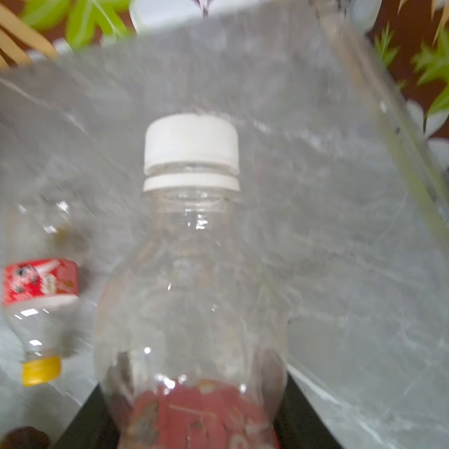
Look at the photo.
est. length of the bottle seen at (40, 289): 0.19 m
